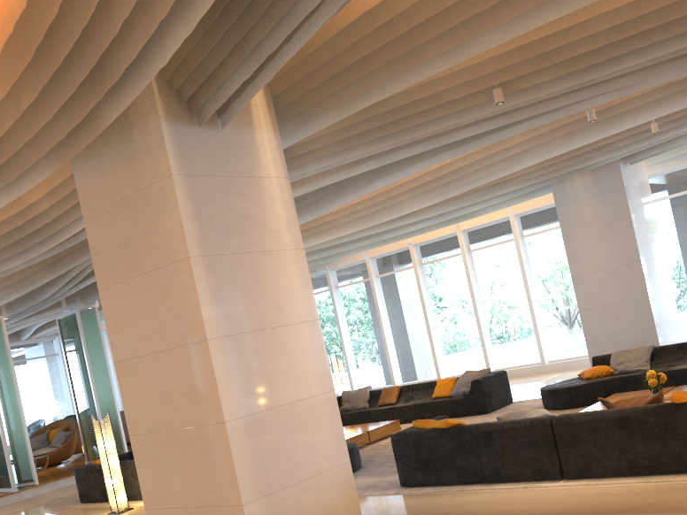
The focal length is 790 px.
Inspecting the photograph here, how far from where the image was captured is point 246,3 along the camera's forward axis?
4.86 m

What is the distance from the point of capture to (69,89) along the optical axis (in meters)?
5.46

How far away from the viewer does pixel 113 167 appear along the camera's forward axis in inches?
251

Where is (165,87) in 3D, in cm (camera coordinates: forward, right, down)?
(608, -133, -128)

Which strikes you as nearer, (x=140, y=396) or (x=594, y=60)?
(x=140, y=396)

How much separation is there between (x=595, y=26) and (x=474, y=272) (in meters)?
11.4

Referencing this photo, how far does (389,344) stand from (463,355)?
208cm

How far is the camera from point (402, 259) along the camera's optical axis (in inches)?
756

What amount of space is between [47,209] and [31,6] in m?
4.39

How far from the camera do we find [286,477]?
6.04 m

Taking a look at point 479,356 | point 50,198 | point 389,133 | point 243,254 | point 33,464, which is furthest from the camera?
point 479,356

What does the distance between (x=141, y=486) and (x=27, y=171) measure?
287cm

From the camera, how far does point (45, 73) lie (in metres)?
5.36

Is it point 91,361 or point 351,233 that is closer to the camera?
point 351,233

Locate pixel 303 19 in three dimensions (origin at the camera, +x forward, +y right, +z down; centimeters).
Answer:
(490, -24, -144)

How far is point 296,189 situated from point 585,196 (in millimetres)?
5934

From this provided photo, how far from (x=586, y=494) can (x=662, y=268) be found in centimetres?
830

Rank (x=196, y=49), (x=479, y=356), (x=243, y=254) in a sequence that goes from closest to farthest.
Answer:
(x=196, y=49), (x=243, y=254), (x=479, y=356)

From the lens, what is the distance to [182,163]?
6.02m

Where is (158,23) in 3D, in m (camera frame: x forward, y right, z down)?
(4.48, -1.01, -1.28)

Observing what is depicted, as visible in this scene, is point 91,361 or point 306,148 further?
point 91,361

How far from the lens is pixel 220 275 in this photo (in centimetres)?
604

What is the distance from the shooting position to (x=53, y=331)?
71.8 ft
